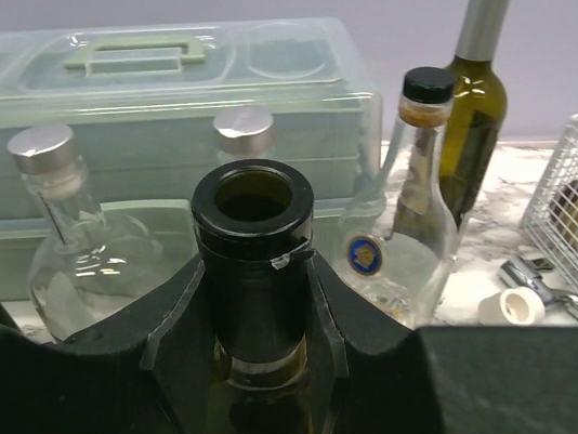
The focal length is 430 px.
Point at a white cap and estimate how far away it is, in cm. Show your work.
Location: (519, 306)
Edges: (478, 306), (543, 306)
Apparent size = 543 − 478 = 65 px
Actual size ≈ 5.5 cm
Distance from the camera = focal length × actual size / apparent size = 430 × 5.5 / 65 = 36.4 cm
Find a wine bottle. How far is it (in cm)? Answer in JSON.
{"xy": [477, 116], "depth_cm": 34.2}
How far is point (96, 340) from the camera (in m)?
0.070
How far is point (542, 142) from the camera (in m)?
0.645
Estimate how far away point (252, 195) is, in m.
0.112
